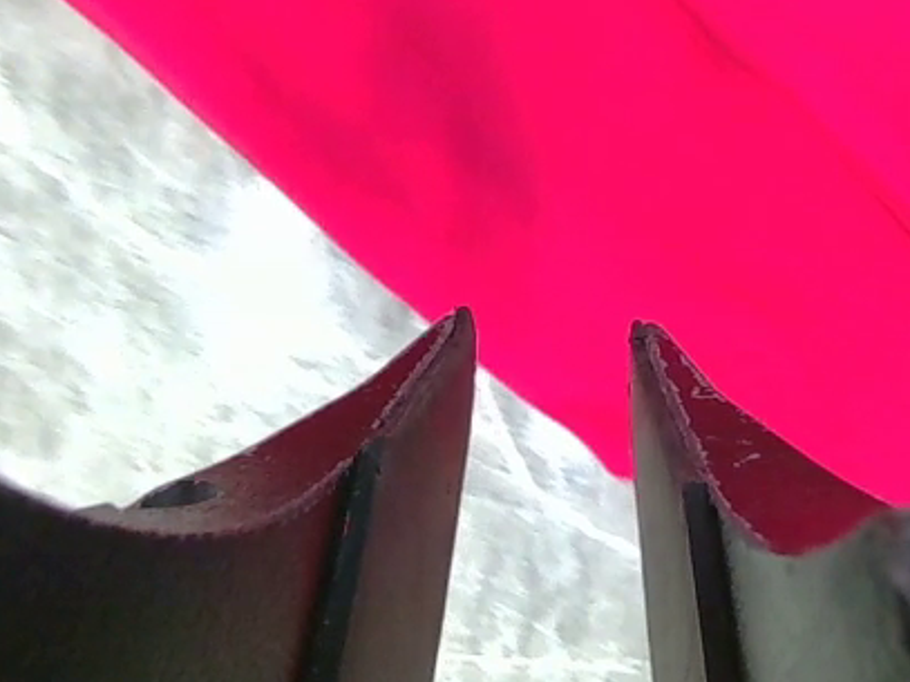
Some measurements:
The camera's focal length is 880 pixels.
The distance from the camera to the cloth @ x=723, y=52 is 0.208 m.
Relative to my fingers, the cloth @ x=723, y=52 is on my right.
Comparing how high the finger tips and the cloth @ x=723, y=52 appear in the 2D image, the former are lower.
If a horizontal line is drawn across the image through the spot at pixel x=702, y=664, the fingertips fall above it.
